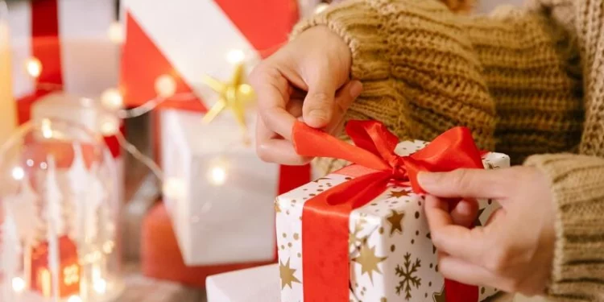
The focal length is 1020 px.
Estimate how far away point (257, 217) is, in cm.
119.0
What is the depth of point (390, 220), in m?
0.644
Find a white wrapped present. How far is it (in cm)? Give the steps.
Location: (216, 190)
Endpoints: (184, 111), (245, 261)
Apparent span = sqrt((245 - 184)^2 + (261 - 111)^2) = 162 px
Physical span: about 18.7 cm
Depth = focal length * physical span / apparent span = 1020 * 18.7 / 162 = 117.7 cm
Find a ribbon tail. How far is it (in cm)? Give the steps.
Location: (332, 147)
Endpoints: (291, 134), (390, 167)
Apparent span = sqrt((390 - 291)^2 + (167 - 134)^2) = 104 px
Physical span: about 7.3 cm
Depth = focal length * physical span / apparent span = 1020 * 7.3 / 104 = 71.6 cm
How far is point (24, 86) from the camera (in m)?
1.324
